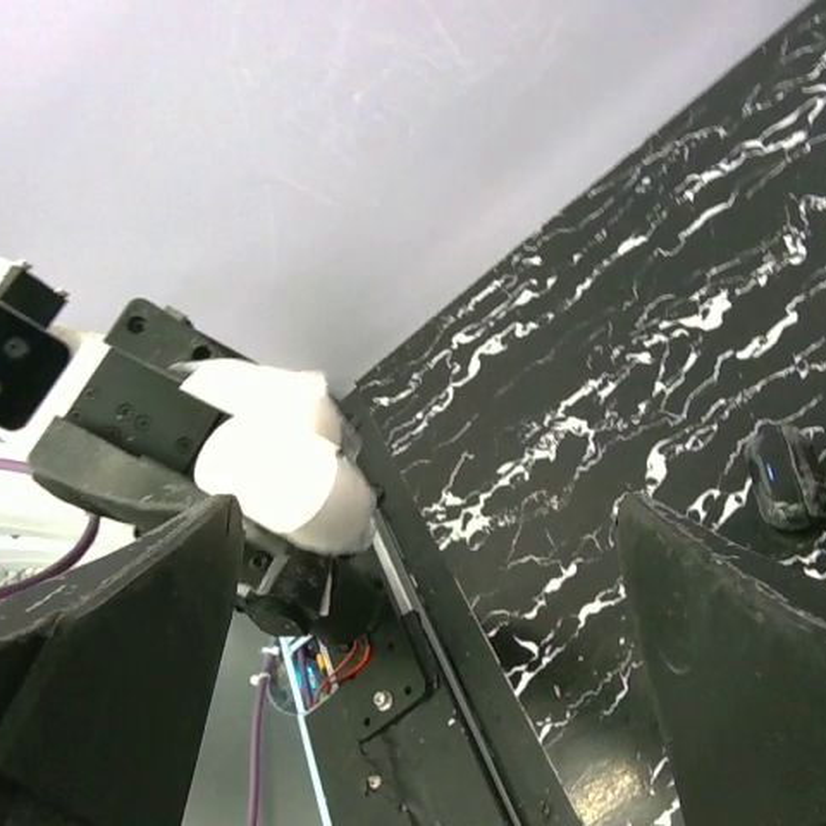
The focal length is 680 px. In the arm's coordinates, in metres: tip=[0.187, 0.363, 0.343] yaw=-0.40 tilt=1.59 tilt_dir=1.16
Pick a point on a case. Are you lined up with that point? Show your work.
Case: pixel (279, 455)
Going straight down, the gripper lands at: (754, 798)
Error right in the image ~ -0.036 m
Error up in the image ~ 0.023 m
Image right, in the arm's axes = (cos(yaw), sin(yaw)) = (cos(-0.40), sin(-0.40)) = (0.921, -0.389)
Image up, in the arm's axes = (-sin(yaw), cos(yaw)) = (0.389, 0.921)
Move = error right * image right + error up * image up = -0.036 * (0.921, -0.389) + 0.023 * (0.389, 0.921) = (-0.024, 0.035) m
Goal = tip + move = (0.187, 0.363) + (-0.024, 0.035) = (0.163, 0.398) m
Length of the move = sqrt((-0.024)**2 + 0.035**2) = 0.042 m
Lined up (within 0.02 m)? 0.042 >= 0.02, so no
